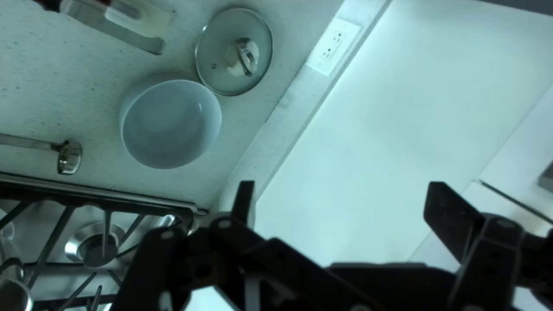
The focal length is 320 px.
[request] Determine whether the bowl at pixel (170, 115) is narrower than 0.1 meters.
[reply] no
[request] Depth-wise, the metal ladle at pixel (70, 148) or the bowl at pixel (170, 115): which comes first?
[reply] metal ladle
